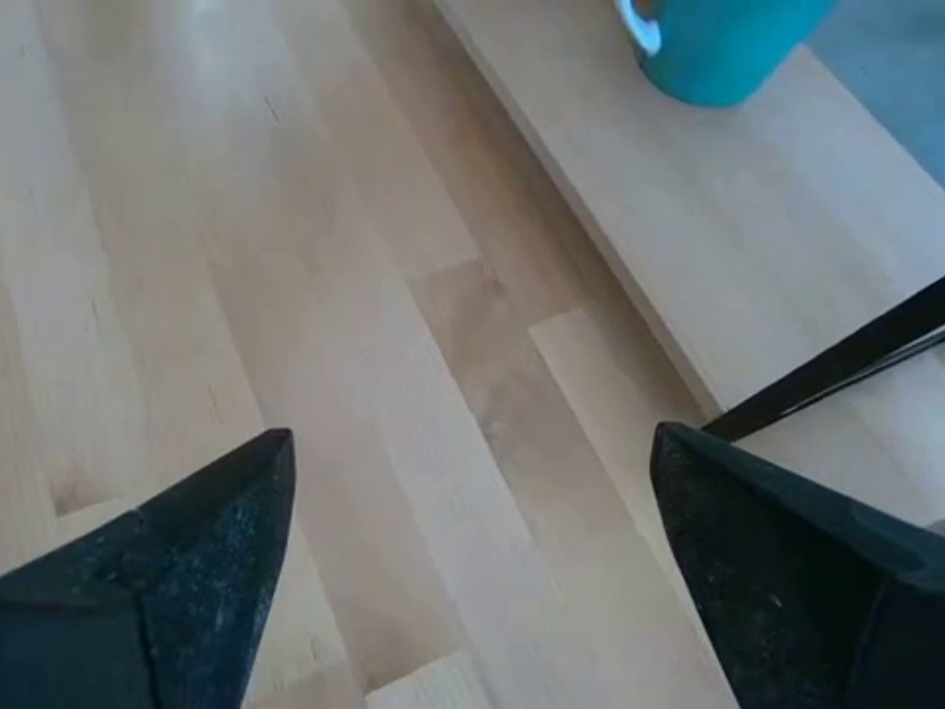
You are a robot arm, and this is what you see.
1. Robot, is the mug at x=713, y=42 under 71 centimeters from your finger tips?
yes
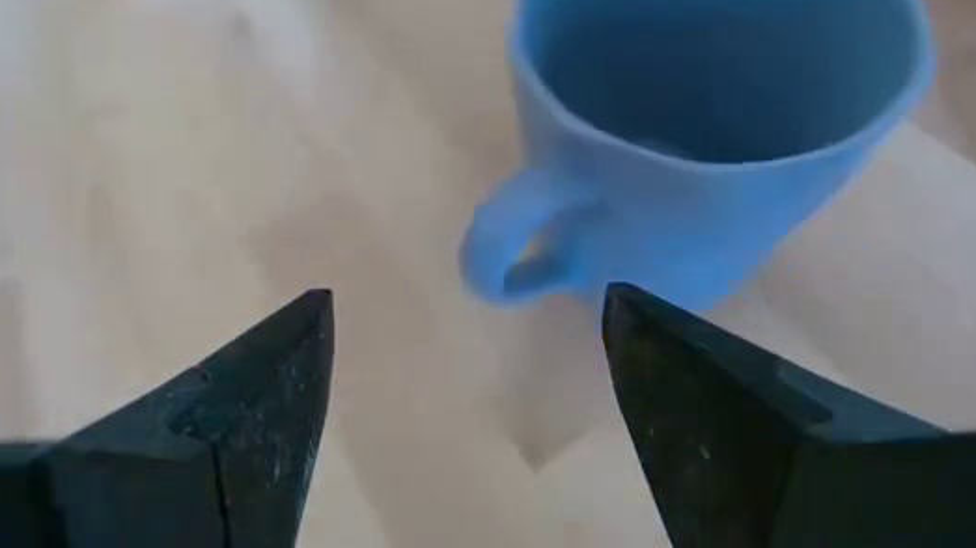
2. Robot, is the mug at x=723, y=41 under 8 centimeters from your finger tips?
no
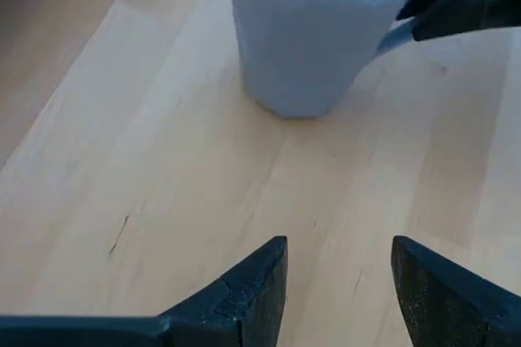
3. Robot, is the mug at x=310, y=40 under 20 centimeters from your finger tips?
yes
